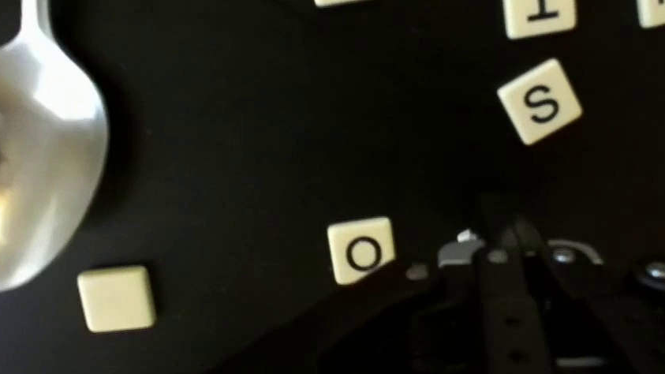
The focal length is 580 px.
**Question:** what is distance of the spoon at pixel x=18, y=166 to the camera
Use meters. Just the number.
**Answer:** 0.159

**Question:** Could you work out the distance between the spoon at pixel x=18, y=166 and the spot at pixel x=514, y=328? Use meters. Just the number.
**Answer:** 0.131

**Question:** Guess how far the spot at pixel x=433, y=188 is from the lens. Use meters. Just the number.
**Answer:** 0.172

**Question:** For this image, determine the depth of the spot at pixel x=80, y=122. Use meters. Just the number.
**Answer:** 0.159

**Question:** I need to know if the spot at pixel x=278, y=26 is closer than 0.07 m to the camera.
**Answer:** No

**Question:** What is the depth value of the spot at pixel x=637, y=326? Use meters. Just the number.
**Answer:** 0.092

